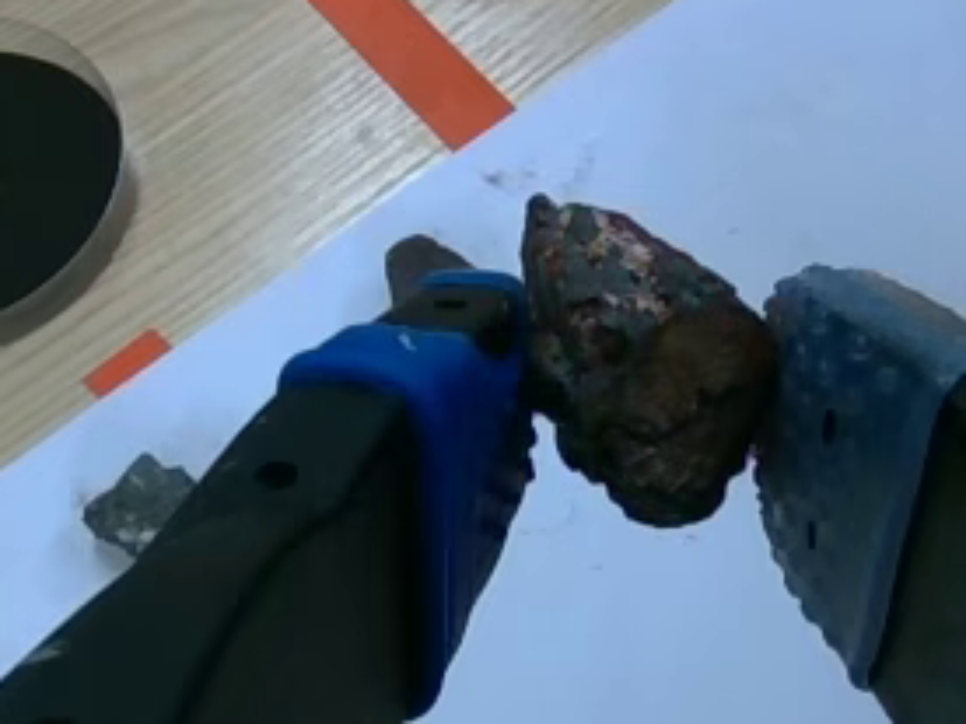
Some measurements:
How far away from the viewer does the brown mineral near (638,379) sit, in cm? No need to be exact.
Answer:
13 cm
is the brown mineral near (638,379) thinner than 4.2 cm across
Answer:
Yes
